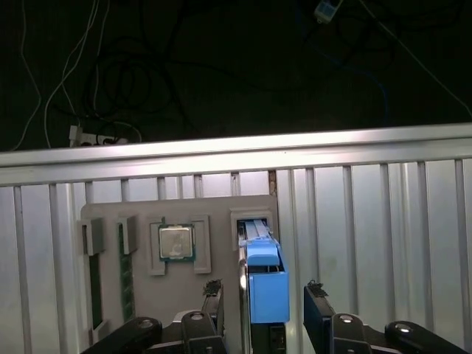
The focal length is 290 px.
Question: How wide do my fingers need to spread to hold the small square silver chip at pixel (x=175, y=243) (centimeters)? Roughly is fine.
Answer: Approx. 3 centimeters

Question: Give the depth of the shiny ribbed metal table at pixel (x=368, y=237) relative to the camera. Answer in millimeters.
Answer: Approx. 308 millimeters

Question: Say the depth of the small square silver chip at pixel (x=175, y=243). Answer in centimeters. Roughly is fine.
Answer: Approx. 29 centimeters

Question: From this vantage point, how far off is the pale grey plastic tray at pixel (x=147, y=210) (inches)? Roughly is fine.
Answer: Approx. 12 inches

